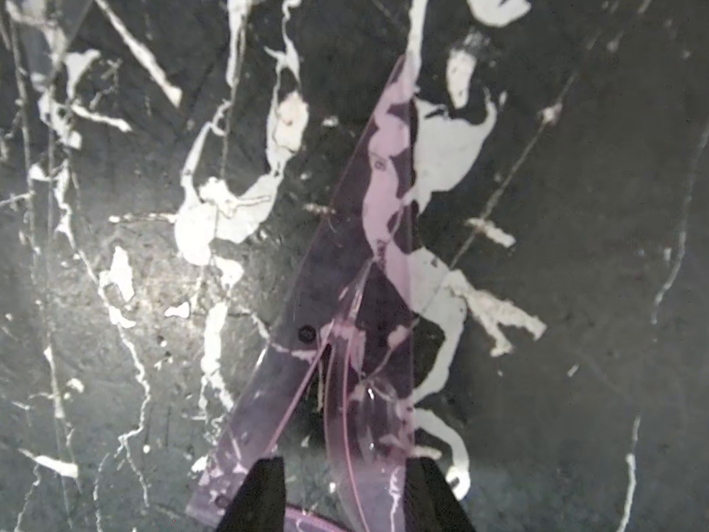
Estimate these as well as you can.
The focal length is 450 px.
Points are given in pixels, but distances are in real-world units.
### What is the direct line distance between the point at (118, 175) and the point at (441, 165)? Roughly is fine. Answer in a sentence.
The straight-line distance between the point at (118, 175) and the point at (441, 165) is 68mm.

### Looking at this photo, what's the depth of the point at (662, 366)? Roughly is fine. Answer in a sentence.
Along the camera's viewing axis, the point at (662, 366) is 107mm out.

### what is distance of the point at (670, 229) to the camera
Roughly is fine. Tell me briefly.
The camera is separated from the point at (670, 229) by 96mm.

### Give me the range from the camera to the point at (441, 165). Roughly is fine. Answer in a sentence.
In camera coordinates, the point at (441, 165) has a depth of 92mm.

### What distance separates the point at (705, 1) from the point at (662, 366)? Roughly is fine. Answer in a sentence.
Measured in 3D, the distance from the point at (705, 1) to the point at (662, 366) is 72mm.

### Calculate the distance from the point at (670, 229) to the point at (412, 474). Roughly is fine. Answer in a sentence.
Measured in 3D, the distance from the point at (670, 229) to the point at (412, 474) is 71mm.

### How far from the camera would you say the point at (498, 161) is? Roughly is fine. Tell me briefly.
Measured from the camera, the point at (498, 161) is 91mm away.

